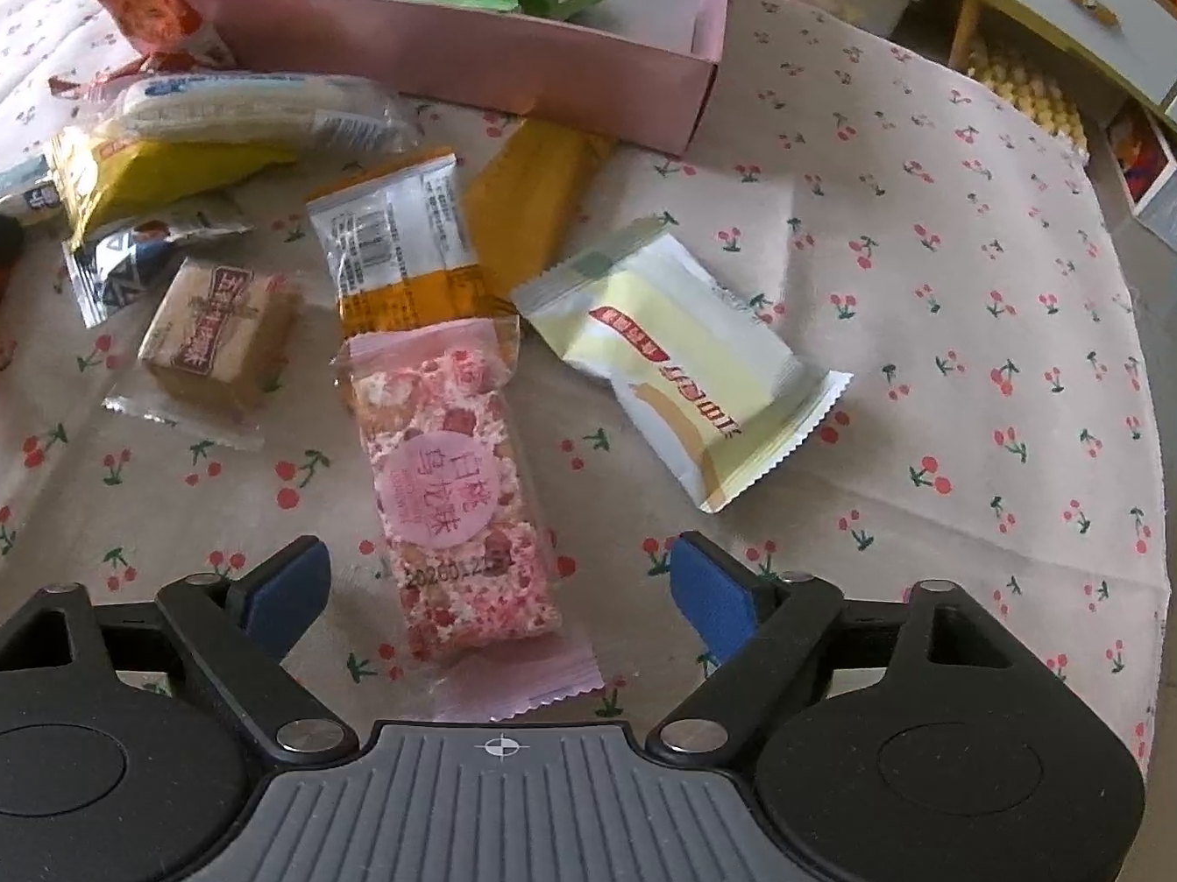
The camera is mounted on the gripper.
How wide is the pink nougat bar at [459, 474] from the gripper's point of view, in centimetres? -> About 3.2 centimetres.
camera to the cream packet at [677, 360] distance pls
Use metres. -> About 0.179 metres.
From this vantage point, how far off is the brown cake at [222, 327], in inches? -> About 6.6 inches.
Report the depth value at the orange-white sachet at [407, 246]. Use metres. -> About 0.183 metres.
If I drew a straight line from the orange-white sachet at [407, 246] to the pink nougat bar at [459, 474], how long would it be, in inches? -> About 2.9 inches.
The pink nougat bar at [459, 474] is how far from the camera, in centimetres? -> About 14.5 centimetres.
